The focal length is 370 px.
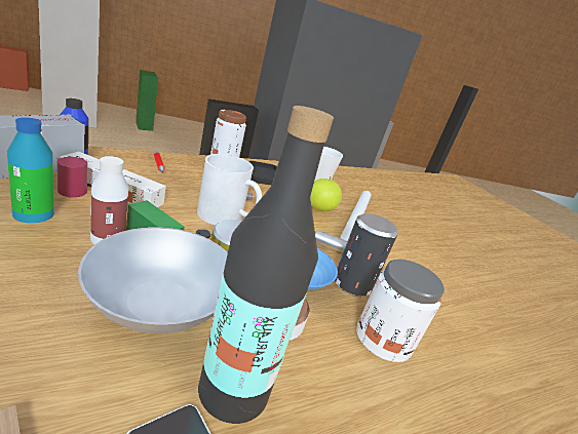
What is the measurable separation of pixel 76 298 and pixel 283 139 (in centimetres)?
171.0

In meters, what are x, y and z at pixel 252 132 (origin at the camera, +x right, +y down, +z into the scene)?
(-0.216, -0.490, 2.136)

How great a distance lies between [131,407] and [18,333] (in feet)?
0.50

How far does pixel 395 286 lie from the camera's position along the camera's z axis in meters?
0.45

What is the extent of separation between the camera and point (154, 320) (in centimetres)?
44.4

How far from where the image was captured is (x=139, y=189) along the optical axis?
0.65 m

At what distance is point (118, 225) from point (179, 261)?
0.347ft

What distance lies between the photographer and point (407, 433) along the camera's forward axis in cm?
40.8

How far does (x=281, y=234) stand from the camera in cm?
27.9

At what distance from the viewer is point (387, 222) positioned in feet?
1.91

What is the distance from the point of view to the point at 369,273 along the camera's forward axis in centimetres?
57.4

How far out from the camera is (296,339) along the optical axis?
0.48 m

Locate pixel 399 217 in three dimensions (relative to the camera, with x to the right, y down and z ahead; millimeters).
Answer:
(278, -1, 941)

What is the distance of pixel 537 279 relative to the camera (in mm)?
828

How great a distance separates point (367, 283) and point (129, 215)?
38.7cm

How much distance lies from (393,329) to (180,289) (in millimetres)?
282

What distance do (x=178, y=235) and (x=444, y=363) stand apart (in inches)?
16.18

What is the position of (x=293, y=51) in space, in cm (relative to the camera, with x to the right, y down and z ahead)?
(1.9, -82.5, 182.8)
